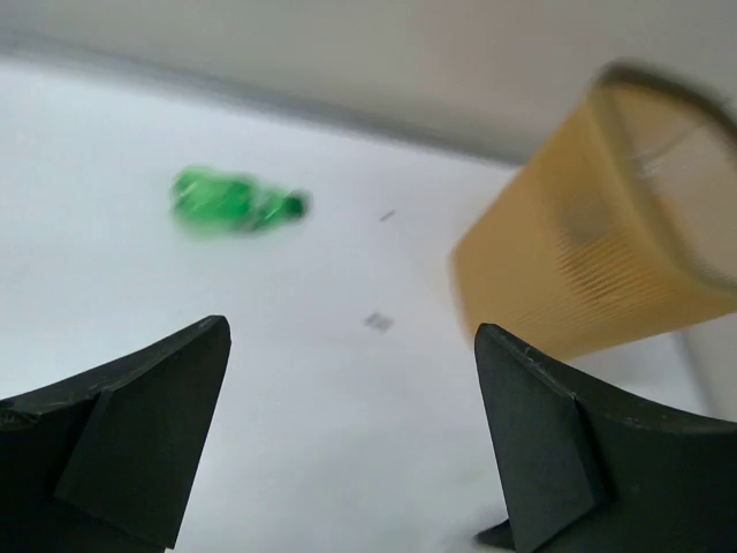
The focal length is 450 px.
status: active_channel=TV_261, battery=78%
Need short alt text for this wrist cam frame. Gripper over a white surface with a green bottle and a yellow bin
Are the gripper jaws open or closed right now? open
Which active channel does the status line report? The active channel is TV_261.
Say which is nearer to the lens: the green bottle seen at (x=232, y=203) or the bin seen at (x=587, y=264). bin
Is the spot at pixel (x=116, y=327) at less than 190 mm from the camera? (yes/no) no
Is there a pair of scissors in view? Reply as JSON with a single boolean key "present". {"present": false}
